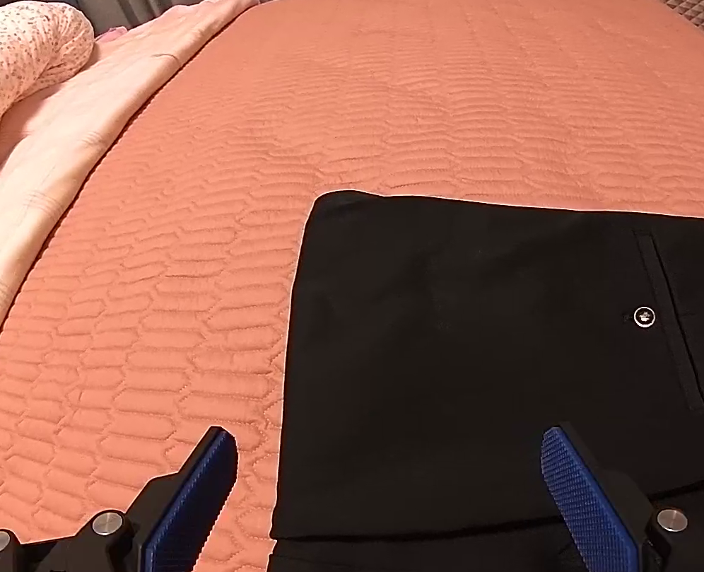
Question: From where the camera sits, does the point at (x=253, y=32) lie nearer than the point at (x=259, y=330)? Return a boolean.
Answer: false

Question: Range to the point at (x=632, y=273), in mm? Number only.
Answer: 251

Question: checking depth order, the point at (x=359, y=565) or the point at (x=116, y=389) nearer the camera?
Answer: point at (x=359, y=565)

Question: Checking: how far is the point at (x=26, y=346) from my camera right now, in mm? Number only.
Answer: 364

